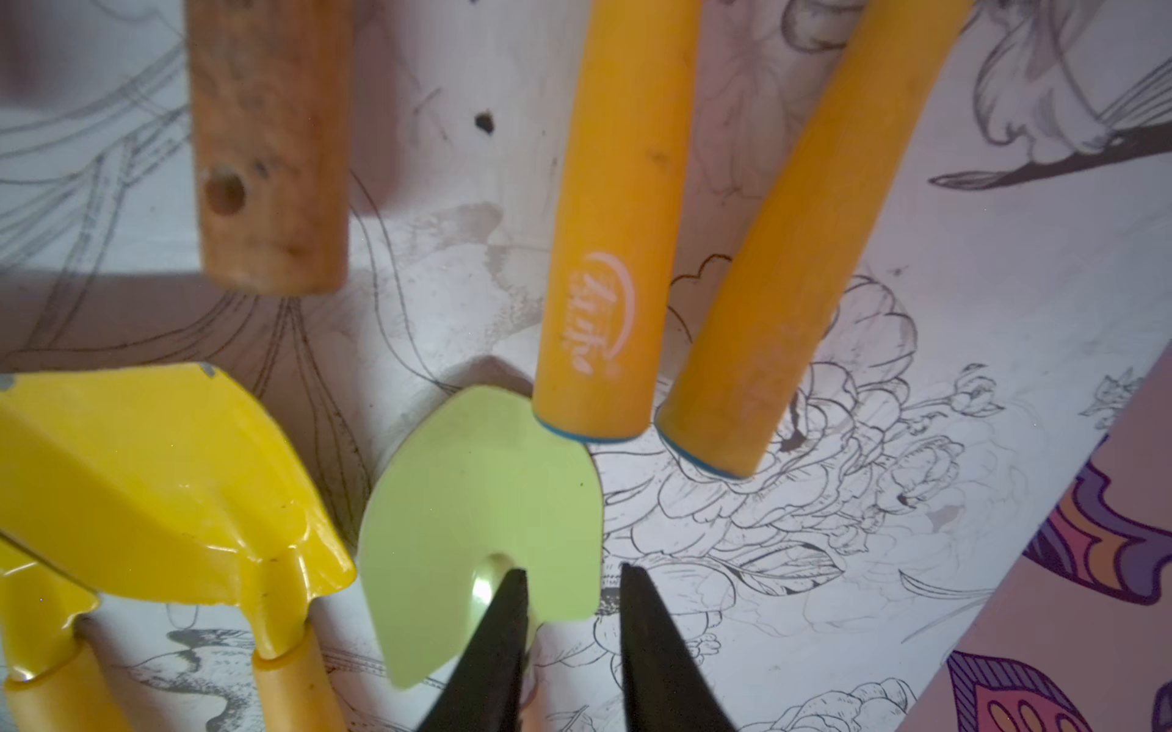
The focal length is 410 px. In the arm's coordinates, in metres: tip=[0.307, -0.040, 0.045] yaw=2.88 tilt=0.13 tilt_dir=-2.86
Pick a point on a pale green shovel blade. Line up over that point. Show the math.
Pale green shovel blade: pixel (482, 500)
Spot straight below the gripper: (566, 489)
Error right in the picture ≈ -0.025 m
Error up in the picture ≈ 0.000 m
Picture right, in the arm's axes = (cos(yaw), sin(yaw)) = (cos(2.88), sin(2.88)) = (-0.966, 0.259)
Picture up, in the arm's axes = (-sin(yaw), cos(yaw)) = (-0.259, -0.966)
Move = error right × picture right + error up × picture up = -0.025 × (-0.966, 0.259) + 0.000 × (-0.259, -0.966) = (0.024, -0.006) m
Target = tip + move = (0.307, -0.040) + (0.024, -0.006) = (0.331, -0.046) m
Distance to move = √(0.024² + (-0.006)²) = 0.025 m
Lined up to begin with (within 0.02 m)? 0.025 ≥ 0.02, so no
